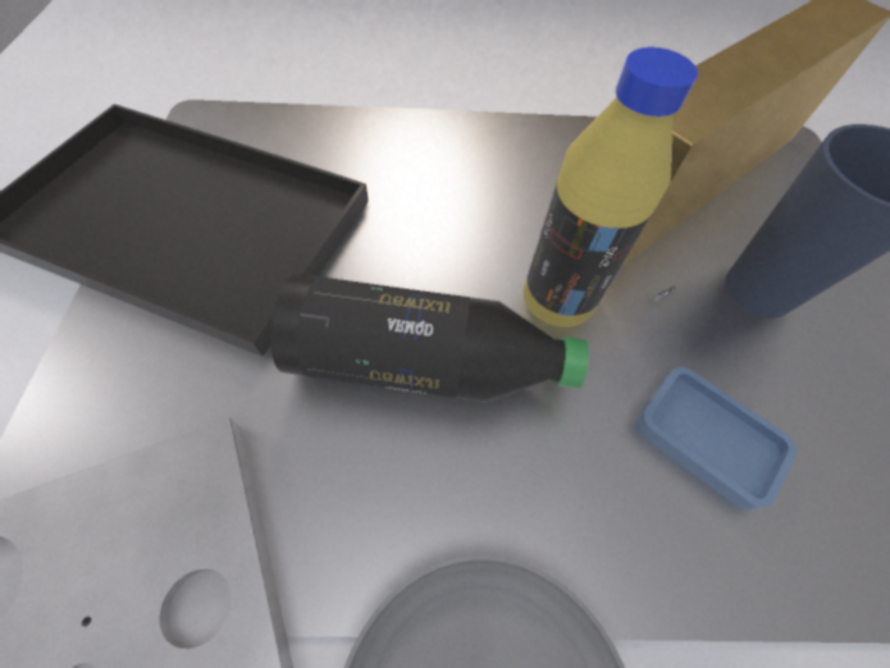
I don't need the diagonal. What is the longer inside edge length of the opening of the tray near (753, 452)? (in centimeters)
7.3 centimeters.
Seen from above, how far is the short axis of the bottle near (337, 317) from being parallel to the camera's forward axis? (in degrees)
8 degrees.
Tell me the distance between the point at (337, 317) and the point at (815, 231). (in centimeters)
28.0 centimeters.
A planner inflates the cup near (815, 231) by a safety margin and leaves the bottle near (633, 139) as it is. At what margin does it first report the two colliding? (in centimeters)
9.2 centimeters.
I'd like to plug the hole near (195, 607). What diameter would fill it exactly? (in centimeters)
3.2 centimeters.
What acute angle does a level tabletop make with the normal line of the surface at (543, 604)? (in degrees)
57 degrees.
